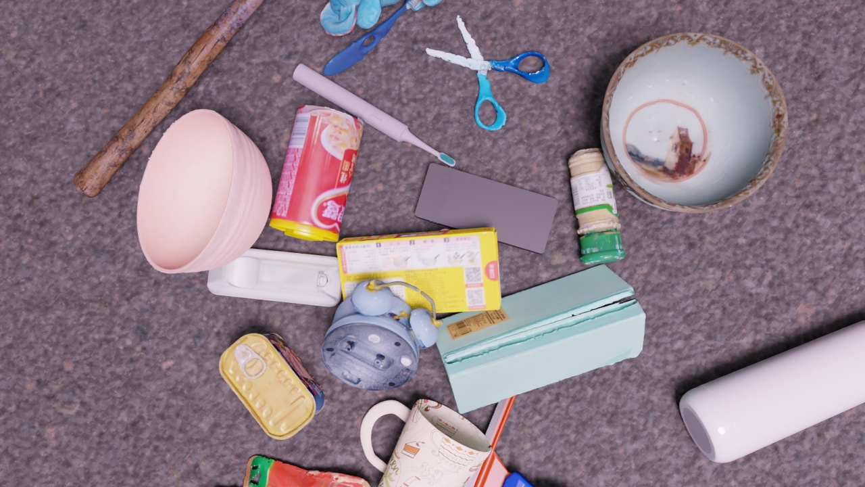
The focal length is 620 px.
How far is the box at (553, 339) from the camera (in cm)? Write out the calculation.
Edges: (445, 370), (641, 306)
Real span across the view ≈ 19.6 cm
Apparent span = √((641 − 445)² + (370 − 306)²) = 206 px
Distance = focal length × real span / apparent span = 620 × 19.6 / 206 = 59.0 cm
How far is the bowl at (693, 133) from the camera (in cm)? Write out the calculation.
Edges: (599, 123), (787, 121)
Real span across the view ≈ 17.5 cm
Apparent span = √((787 − 599)² + (123 − 121)²) = 188 px
Distance = focal length × real span / apparent span = 620 × 17.5 / 188 = 57.7 cm
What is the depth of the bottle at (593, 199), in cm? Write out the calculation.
Edges: (586, 148), (603, 262)
Real span across the view ≈ 11.2 cm
Apparent span = √((603 − 586)² + (262 − 148)²) = 115 px
Distance = focal length × real span / apparent span = 620 × 11.2 / 115 = 60.4 cm
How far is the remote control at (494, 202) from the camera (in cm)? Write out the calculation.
Edges: (421, 189), (551, 227)
Real span across the view ≈ 13.5 cm
Apparent span = √((551 − 421)² + (227 − 189)²) = 135 px
Distance = focal length × real span / apparent span = 620 × 13.5 / 135 = 62.0 cm
